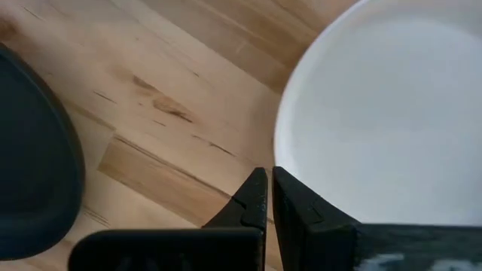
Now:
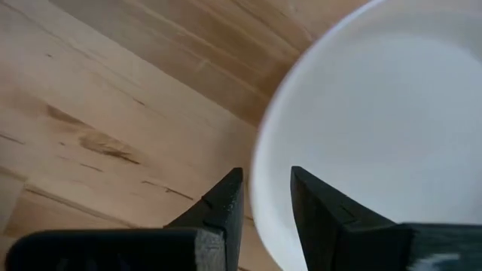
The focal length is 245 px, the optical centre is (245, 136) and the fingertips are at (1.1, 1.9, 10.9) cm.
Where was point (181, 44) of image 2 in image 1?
[228, 30]
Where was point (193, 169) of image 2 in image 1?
[231, 128]
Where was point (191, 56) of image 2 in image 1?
[235, 39]
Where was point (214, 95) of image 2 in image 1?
[249, 69]
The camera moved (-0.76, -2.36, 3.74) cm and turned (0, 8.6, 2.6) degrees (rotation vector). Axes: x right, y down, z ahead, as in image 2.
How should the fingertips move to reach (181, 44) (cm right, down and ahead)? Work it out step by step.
Match in image 1: (228, 30)
Lens distortion: small
Without the rotation = (228, 30) rotated by (0, -8.6, -2.6) degrees = (185, 29)
Parallax in y = 29 - 44 = -15 px
Pixels from centre = 29 - 136 = -107 px
Depth = (focal length * move down - pixels from centre * move ahead) / parallax = (245 * (-2.36) - (-107) * 3.74) / (-15) = (-578.2 - (-400.18)) / (-15) = -178.02 / (-15) = 11.9 cm
Right of the camera = (x - centre x) * depth / focal length = (181 - 245) * 11.9 / 245 = -3.1 cm
Down from the camera = (y - centre y) * depth / focal length = (44 - 136) * 11.9 / 245 = -4.5 cm
From the fingertips = (right, down, depth) - fingertips = (-3.1, -4.5, 11.9) - (1.1, 1.9, 10.9) = (-4.2, -6.4, 1.0) cm
Between the fingers? no
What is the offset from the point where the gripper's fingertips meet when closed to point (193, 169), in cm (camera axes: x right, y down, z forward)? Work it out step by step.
Match in image 1: (231, 128)
Lens distortion: small
Without the rotation = (231, 128) rotated by (0, -8.6, -2.6) degrees = (193, 129)
Parallax in y = 129 - 169 = -40 px
Pixels from centre = 129 - 136 = -7 px
Depth = (focal length * move down - pixels from centre * move ahead) / parallax = (245 * (-2.36) - (-7) * 3.74) / (-40) = (-578.2 - (-26.18)) / (-40) = -552.02 / (-40) = 13.8 cm
Right of the camera = (x - centre x) * depth / focal length = (193 - 245) * 13.8 / 245 = -2.9 cm
Down from the camera = (y - centre y) * depth / focal length = (169 - 136) * 13.8 / 245 = 1.9 cm
From the fingertips = (right, down, depth) - fingertips = (-2.9, 1.9, 13.8) - (1.1, 1.9, 10.9) = (-4.0, 0.0, 2.9) cm
Between the fingers? no
